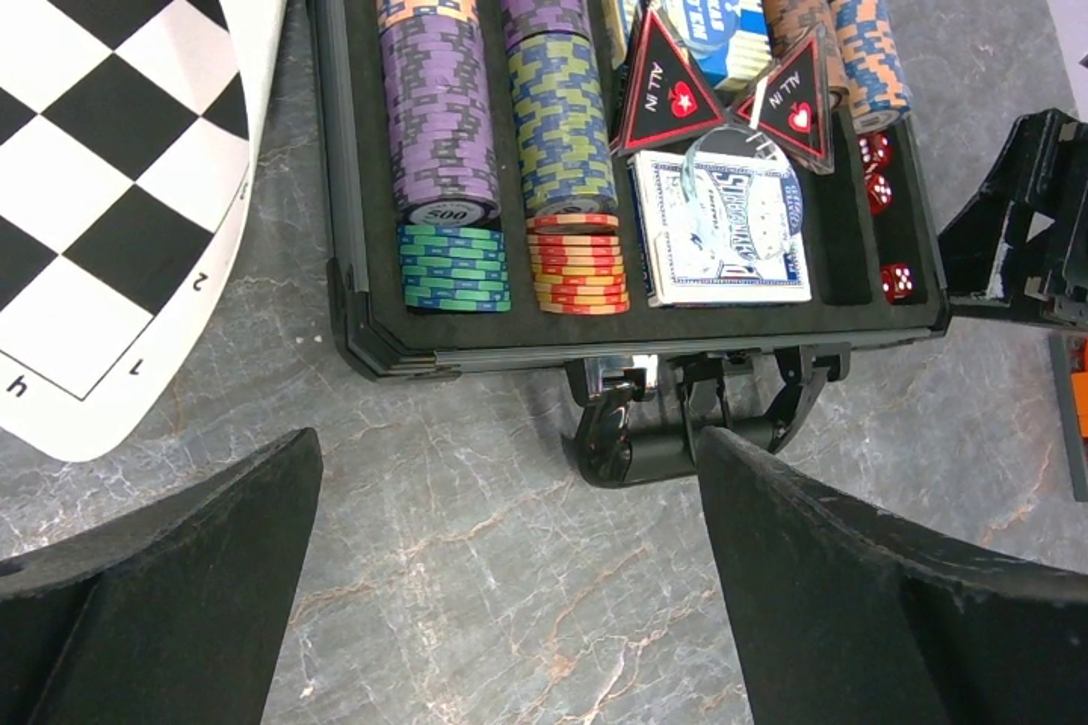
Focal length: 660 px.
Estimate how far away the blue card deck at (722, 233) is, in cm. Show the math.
Physical size ~ 7.8 cm
Endpoints: (713, 128), (729, 304)
Apparent size = sqrt((729 - 713)**2 + (304 - 128)**2) = 177 px
Distance = focal length * physical size / apparent size = 660 * 7.8 / 177 = 29.1 cm
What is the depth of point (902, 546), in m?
0.081
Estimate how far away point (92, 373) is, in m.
0.224
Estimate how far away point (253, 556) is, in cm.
11.0
